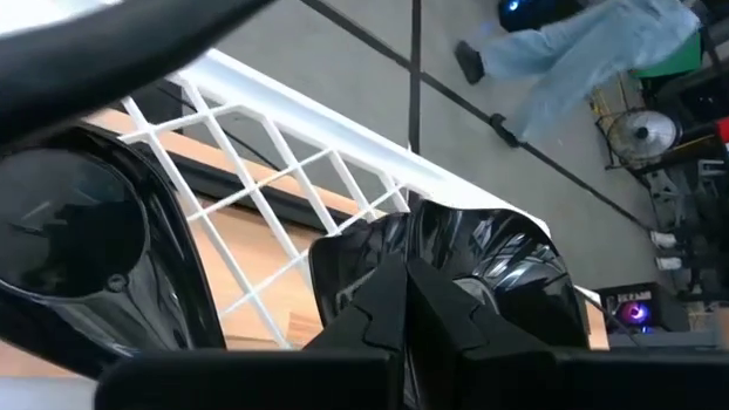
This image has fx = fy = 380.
Input: Does point (297, 274) sit beyond the 0.54 m mark from the camera? Yes or no?
Output: No
Input: Tell me the distance from the camera to point (385, 32).
Output: 1.94 m
Input: Camera-wise, point (483, 149) or point (374, 127), which is closer?
Output: Point (374, 127)
Input: I'd like the distance from the camera to point (543, 307).
Output: 0.14 m
Input: Work out which of point (482, 184) and point (645, 209) is closer to the camera.
Output: Point (482, 184)
Input: Measure how far point (482, 184) and point (374, 127) are from each other.
Output: 0.75 m
